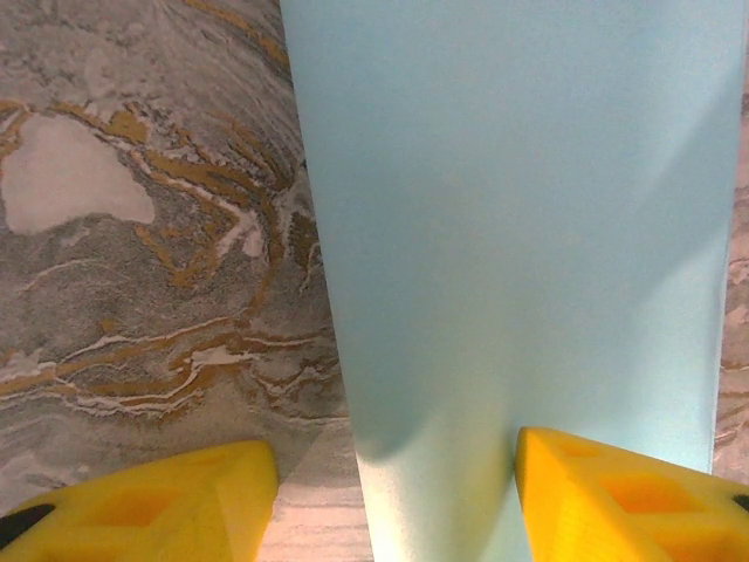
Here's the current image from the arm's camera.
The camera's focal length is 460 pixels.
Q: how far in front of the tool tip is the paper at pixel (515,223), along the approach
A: Approx. 0.016 meters.
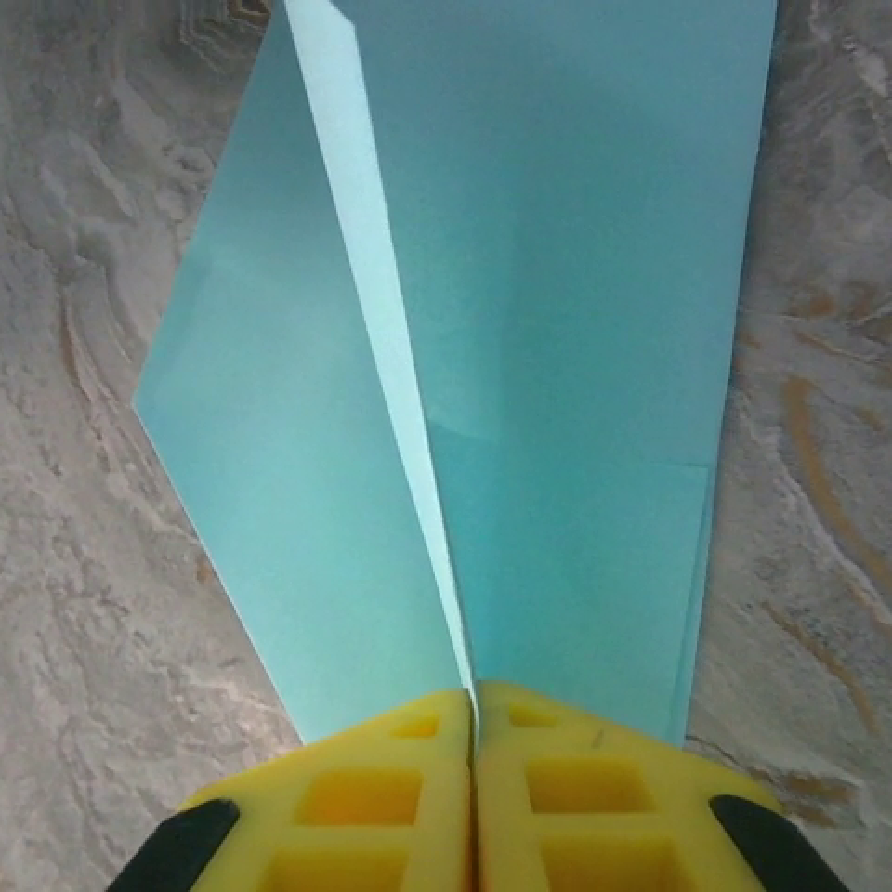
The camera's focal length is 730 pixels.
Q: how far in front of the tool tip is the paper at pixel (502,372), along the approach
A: Approx. 0.033 meters.
